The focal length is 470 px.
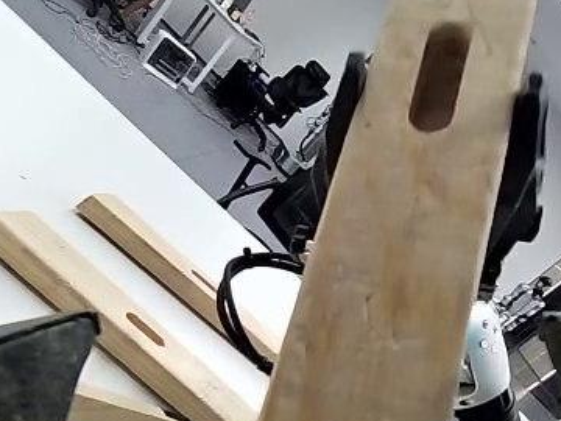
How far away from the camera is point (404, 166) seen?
103 mm

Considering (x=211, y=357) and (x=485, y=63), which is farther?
(x=211, y=357)

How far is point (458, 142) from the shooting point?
0.334 ft

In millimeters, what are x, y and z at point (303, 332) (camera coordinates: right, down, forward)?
(5, 25, 94)

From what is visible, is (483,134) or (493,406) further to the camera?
(493,406)

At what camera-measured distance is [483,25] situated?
0.121 m

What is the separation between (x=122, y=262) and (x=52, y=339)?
0.333 meters

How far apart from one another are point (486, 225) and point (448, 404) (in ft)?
0.121

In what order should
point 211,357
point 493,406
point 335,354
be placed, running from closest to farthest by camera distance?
point 335,354
point 493,406
point 211,357

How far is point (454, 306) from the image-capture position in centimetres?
8.9

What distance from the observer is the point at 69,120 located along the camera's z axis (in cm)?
52.7

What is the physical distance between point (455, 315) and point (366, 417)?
2.6 cm

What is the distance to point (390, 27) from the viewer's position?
12.4cm

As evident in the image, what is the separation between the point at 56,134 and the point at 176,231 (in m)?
0.142

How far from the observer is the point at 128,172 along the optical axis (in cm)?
53.5

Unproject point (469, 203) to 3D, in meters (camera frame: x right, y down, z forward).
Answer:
(0.039, -0.001, 0.096)

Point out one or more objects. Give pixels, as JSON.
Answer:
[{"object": "oval mortise", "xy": [438, 78]}]

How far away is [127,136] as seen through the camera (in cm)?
61.1
